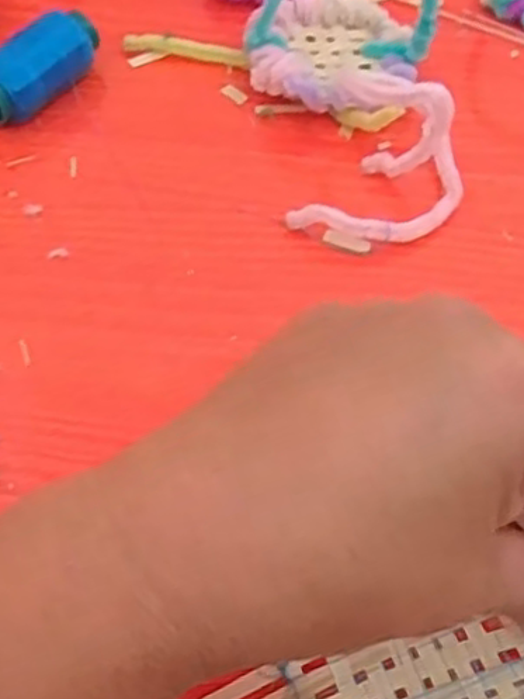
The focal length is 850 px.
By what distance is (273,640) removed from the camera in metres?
0.154

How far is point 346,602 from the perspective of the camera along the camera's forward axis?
0.158 m

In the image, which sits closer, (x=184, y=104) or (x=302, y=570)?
(x=302, y=570)

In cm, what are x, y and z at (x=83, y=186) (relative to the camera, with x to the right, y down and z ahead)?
(-7.0, -6.3, 33.3)

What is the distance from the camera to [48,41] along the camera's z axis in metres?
0.339

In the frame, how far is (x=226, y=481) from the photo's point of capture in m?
0.160

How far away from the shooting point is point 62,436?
0.278 metres

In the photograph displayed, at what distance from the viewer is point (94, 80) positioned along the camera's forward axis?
36.2 cm

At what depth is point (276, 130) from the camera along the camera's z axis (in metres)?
0.351

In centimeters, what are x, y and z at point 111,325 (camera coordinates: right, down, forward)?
(-5.3, -0.8, 30.1)

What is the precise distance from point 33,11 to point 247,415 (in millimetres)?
282

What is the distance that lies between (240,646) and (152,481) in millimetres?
36

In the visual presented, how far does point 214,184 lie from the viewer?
336mm

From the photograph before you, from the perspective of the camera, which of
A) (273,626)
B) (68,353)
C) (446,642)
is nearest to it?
(273,626)

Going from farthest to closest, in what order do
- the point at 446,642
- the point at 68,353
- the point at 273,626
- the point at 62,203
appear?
the point at 62,203, the point at 68,353, the point at 446,642, the point at 273,626

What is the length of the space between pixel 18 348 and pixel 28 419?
29 millimetres

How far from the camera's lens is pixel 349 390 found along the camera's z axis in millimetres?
168

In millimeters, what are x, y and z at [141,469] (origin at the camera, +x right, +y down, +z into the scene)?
(-24, 24, 169)

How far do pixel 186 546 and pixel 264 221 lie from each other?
19.1cm

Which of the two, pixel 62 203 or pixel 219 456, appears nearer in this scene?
pixel 219 456

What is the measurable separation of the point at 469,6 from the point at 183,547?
0.323 meters

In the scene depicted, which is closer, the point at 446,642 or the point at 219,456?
the point at 219,456

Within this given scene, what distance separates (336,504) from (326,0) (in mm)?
281
